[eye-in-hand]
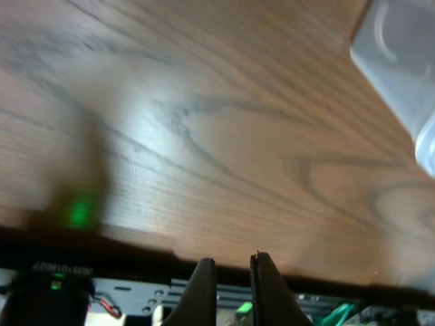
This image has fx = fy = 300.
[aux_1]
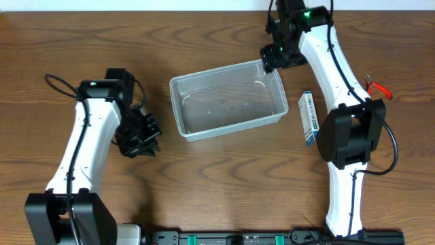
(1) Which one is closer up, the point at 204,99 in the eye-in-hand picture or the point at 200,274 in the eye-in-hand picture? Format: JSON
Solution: {"answer": "point at 200,274 in the eye-in-hand picture"}
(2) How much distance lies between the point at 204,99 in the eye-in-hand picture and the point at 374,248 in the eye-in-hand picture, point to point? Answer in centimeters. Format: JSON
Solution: {"answer_cm": 30.9}
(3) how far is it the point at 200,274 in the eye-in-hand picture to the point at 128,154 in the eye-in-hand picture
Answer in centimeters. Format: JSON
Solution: {"answer_cm": 15.6}
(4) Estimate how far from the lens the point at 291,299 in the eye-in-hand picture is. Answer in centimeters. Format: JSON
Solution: {"answer_cm": 6.3}
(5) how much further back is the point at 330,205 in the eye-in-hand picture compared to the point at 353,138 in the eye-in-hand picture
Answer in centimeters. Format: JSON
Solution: {"answer_cm": 5.8}
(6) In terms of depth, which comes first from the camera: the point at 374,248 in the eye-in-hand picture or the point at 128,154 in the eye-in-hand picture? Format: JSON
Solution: {"answer": "point at 128,154 in the eye-in-hand picture"}
